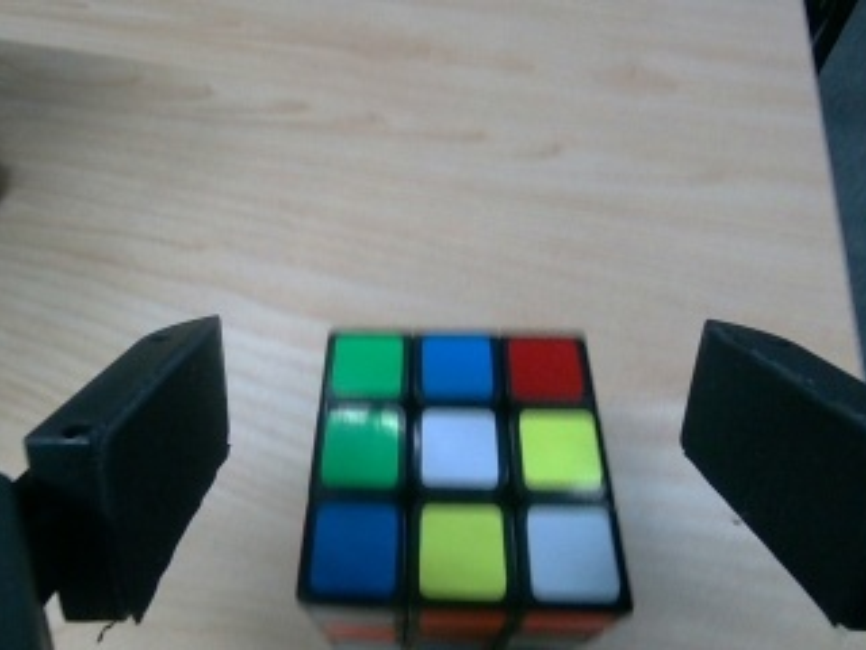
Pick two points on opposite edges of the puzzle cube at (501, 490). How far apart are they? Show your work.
Actual size ≈ 5.4 cm
Edge pixels: (309, 490), (607, 490)
Size in the image = 607 - 309 = 298 px
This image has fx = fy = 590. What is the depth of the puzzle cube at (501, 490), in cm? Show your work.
Depth = focal length · actual size / size in the image = 590 · 5.4 / 298 = 10.7 cm
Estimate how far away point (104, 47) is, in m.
0.312
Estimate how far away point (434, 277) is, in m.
0.210
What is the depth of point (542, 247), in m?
0.217
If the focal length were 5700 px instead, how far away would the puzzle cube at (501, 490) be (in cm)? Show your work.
Depth = focal length · actual size / size in the image = 5700 · 5.4 / 298 = 103.3 cm
